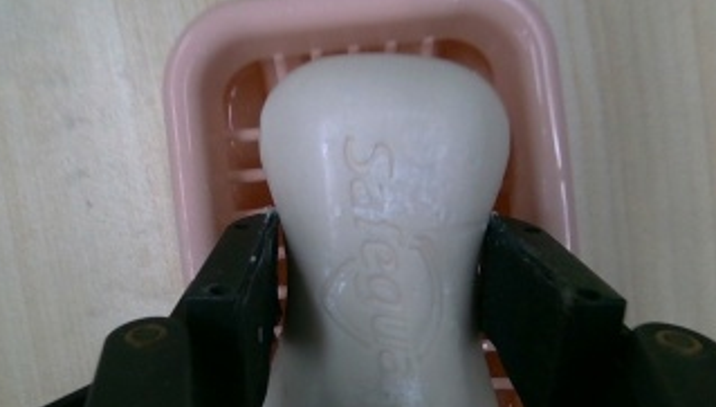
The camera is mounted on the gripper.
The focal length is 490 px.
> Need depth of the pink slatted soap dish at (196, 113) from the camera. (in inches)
3.9 inches.
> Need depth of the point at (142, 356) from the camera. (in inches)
2.4 inches.
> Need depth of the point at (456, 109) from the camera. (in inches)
3.2 inches.
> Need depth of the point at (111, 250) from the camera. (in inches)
5.1 inches.
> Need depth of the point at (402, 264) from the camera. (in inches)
3.0 inches.
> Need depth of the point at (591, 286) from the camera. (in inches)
2.8 inches.
